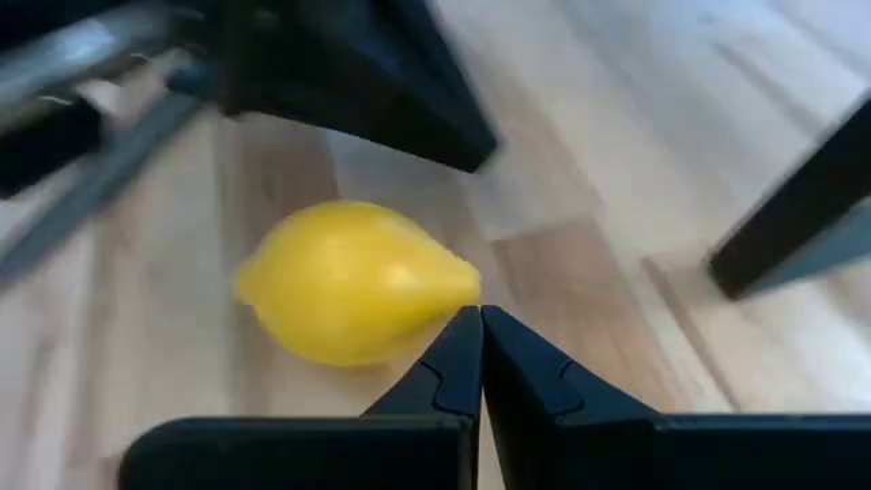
Q: is the yellow lemon thinner than 8 cm across
A: Yes
Q: camera to the yellow lemon distance pls
Report lengths in cm. Leave out the unit.
A: 10.6
